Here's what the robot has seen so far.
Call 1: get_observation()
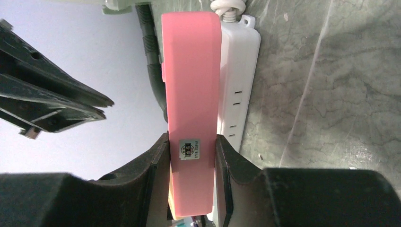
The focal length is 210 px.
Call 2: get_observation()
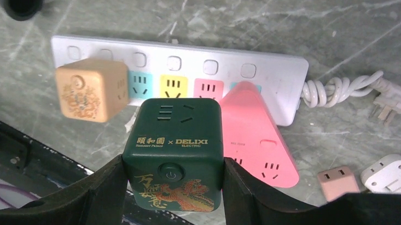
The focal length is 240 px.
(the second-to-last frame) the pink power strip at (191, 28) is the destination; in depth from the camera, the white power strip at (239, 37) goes closer
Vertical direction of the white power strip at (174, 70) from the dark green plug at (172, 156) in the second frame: up
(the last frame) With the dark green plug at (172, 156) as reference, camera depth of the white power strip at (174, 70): farther.
